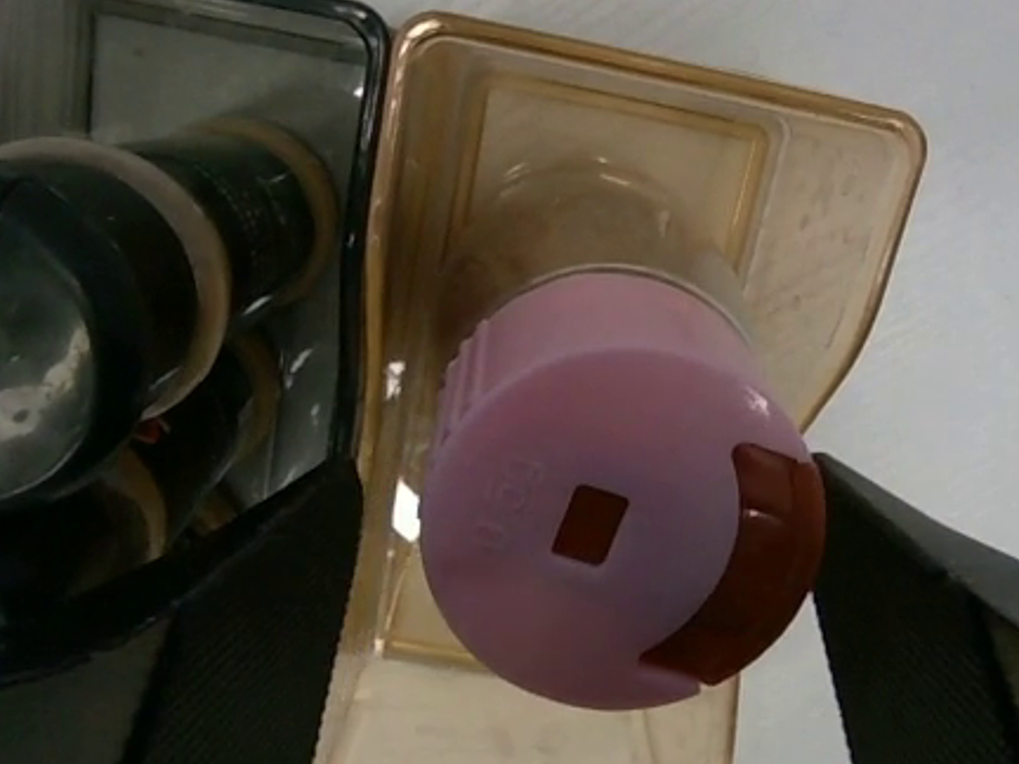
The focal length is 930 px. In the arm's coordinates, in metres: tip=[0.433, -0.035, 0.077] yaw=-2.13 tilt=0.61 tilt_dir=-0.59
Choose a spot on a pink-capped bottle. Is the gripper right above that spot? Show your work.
Pink-capped bottle: at (609, 519)
Spot straight below the gripper: (581, 456)
Gap right in the image ≈ 0.003 m
Gap up in the image ≈ 0.011 m, ignoring height (the point only appears below the landing spot because of the viewpoint)
Image right, in the arm's axes = (cos(yaw), sin(yaw)) = (cos(-2.13), sin(-2.13)) = (-0.531, -0.848)
Image up, in the arm's axes = (-sin(yaw), cos(yaw)) = (0.848, -0.531)
Move = gap right × image right + gap up × image up = 0.003 × (-0.531, -0.848) + 0.011 × (0.848, -0.531) = (0.008, -0.008) m
Target = tip + move = (0.433, -0.035) + (0.008, -0.008) = (0.441, -0.043) m
Length of the move = √(0.008² + (-0.008)²) = 0.011 m
Lined up (within 0.02 m)? 0.011 < 0.02, so yes
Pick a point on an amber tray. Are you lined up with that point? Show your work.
Amber tray: at (831, 166)
Spot straight below the gripper: (581, 456)
Gap right in the image ≈ 0.045 m
Gap up in the image ≈ 0.043 m
Image right, in the arm's axes = (cos(yaw), sin(yaw)) = (cos(-2.13), sin(-2.13)) = (-0.531, -0.848)
Image up, in the arm's axes = (-sin(yaw), cos(yaw)) = (0.848, -0.531)
Move = gap right × image right + gap up × image up = 0.045 × (-0.531, -0.848) + 0.043 × (0.848, -0.531) = (0.013, -0.061) m
Target = tip + move = (0.433, -0.035) + (0.013, -0.061) = (0.446, -0.096) m
Length of the move = √(0.013² + (-0.061)²) = 0.062 m
Lined up (within 0.02 m)? 0.062 ≥ 0.02, so no
